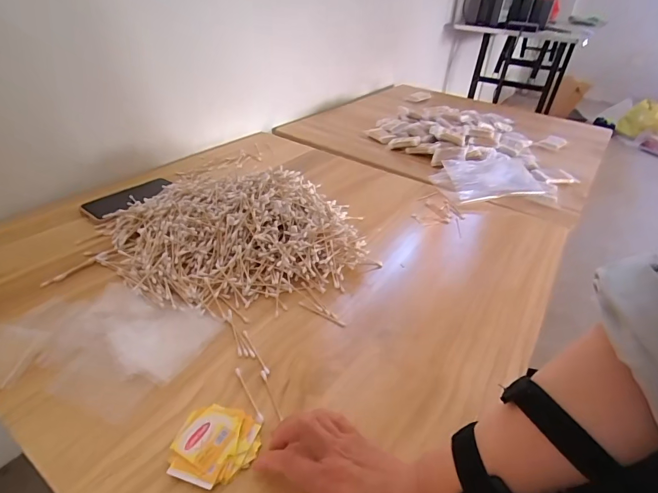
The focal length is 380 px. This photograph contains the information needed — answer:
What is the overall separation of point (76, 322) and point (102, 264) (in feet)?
0.406

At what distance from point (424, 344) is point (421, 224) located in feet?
0.995

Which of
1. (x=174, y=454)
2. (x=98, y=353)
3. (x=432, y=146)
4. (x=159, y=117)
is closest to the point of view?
(x=174, y=454)

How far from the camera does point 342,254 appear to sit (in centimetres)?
57.4

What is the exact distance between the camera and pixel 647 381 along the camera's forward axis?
21.0 cm

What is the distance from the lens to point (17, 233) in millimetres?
608

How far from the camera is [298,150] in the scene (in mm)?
1006

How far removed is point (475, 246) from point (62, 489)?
0.635m

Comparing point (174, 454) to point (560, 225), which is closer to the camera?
point (174, 454)

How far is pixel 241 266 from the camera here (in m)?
0.539

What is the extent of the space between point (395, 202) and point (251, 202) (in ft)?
1.087

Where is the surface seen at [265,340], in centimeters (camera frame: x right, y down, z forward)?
(-7.6, 11.4, 45.7)

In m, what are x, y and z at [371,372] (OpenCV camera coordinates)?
(0.049, 0.144, 0.429)

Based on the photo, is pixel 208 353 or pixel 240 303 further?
pixel 240 303

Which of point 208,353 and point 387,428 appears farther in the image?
point 208,353

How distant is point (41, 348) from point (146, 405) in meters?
0.156

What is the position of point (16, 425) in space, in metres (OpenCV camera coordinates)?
(-0.293, 0.168, 0.355)

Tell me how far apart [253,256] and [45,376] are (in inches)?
10.77

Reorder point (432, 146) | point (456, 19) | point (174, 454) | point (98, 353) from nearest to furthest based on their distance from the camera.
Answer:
point (174, 454)
point (98, 353)
point (432, 146)
point (456, 19)

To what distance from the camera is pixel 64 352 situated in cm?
42.5

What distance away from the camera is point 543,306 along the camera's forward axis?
0.548 meters

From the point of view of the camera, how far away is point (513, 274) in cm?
61.2

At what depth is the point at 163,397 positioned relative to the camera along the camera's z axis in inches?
15.23
